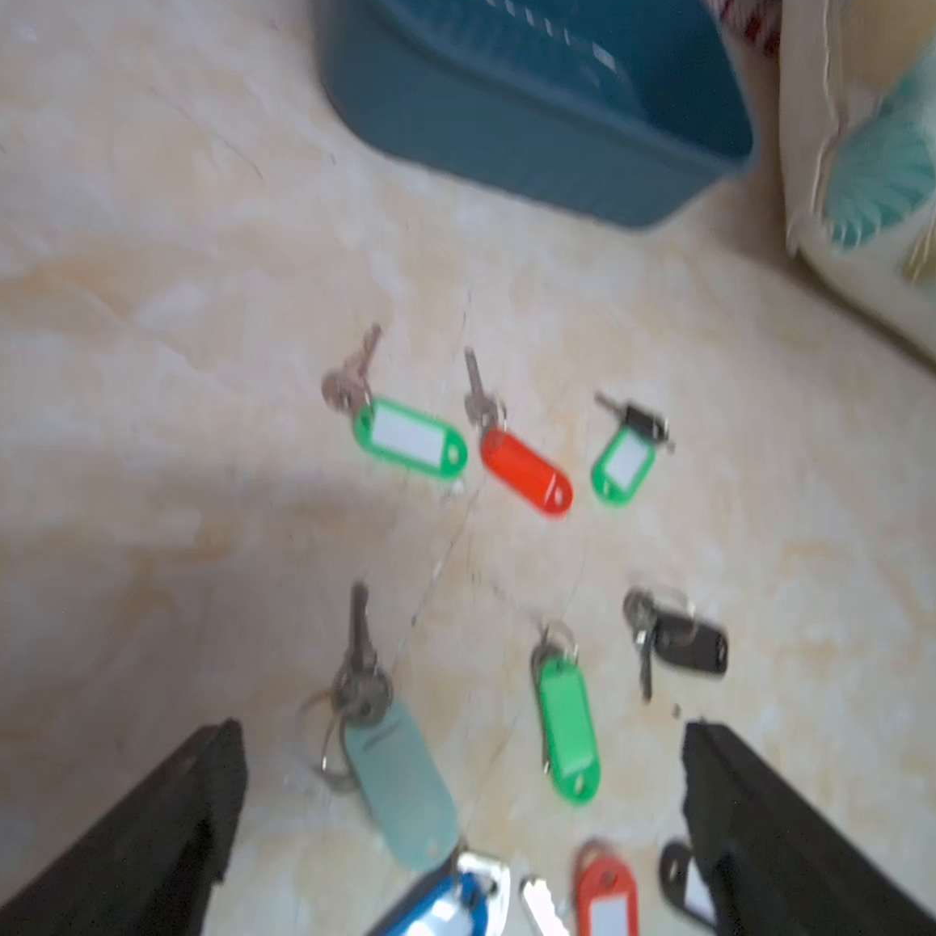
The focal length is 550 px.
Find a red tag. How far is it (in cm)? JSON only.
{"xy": [523, 469], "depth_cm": 23.7}
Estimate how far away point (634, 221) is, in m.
0.318
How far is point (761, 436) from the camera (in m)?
0.333
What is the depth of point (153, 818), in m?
0.075
